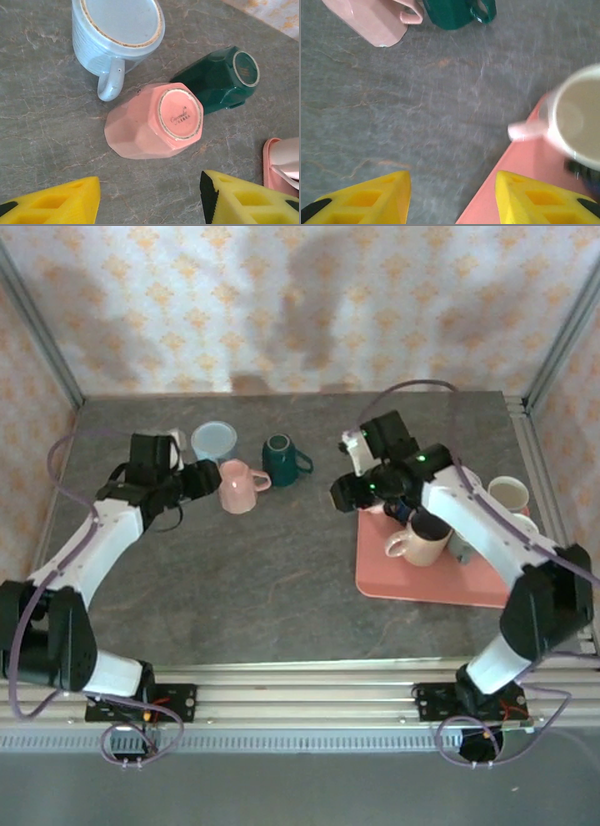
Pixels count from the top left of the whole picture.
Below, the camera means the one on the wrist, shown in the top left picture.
i need the depth for the blue mug at <116, 32>
A rough figure will do.
approximately 185mm

i need the depth for the pink mug at <154, 121>
A rough figure will do.
approximately 152mm

i need the depth for the spot at <72, 153>
A rough figure will do.
approximately 220mm

i need the depth for the spot at <78, 113>
A rough figure will do.
approximately 233mm

i need the depth for the spot at <242, 129>
A rough figure will do.
approximately 360mm

i need the depth for the spot at <71, 36>
A rough figure will do.
approximately 249mm

